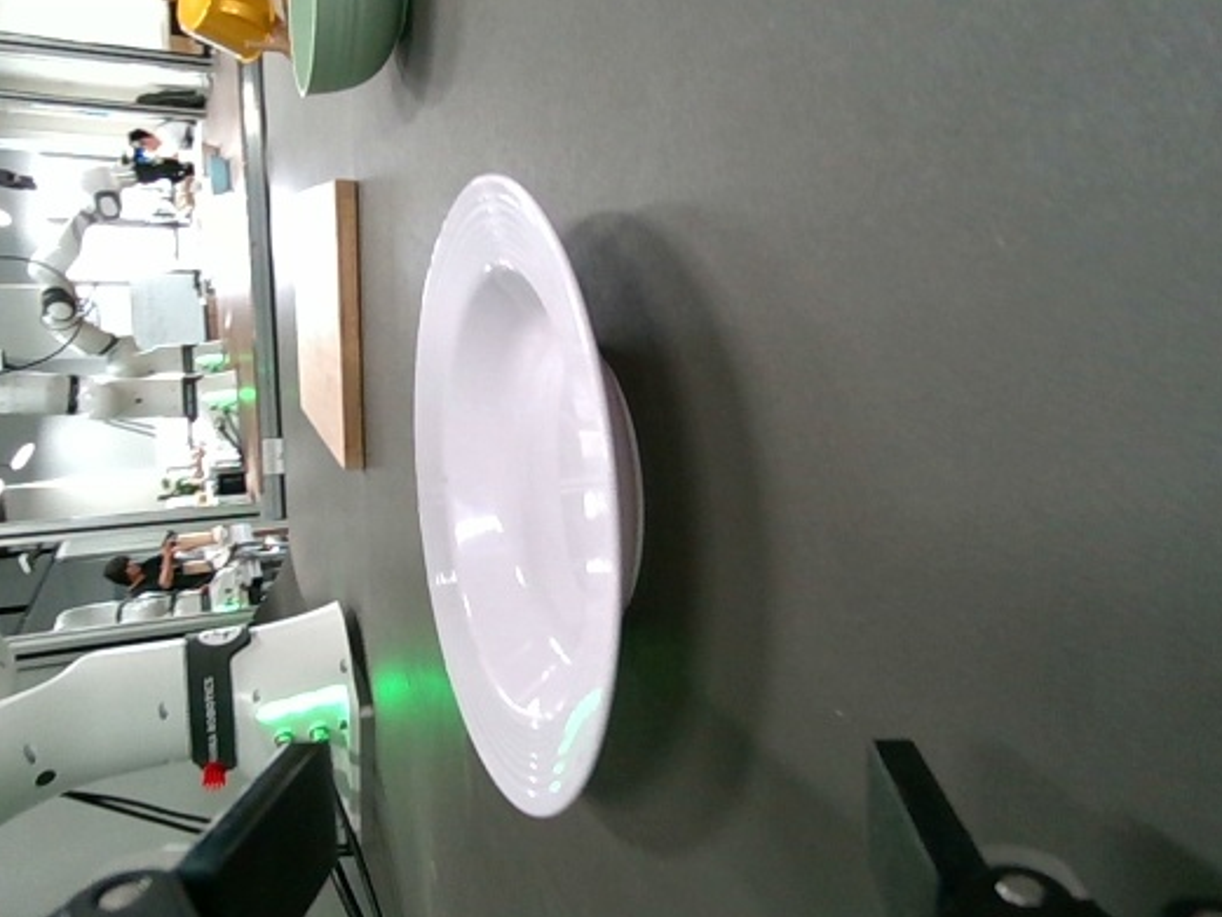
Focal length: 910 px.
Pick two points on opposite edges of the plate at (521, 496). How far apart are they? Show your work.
Real size ≈ 19.4 cm
Edges: (508, 180), (551, 816)
Size in pixels = √((551 − 508)² + (816 − 180)²) = 637 px
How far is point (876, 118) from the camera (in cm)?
18.5
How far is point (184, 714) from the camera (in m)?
0.775
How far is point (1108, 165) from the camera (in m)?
0.140
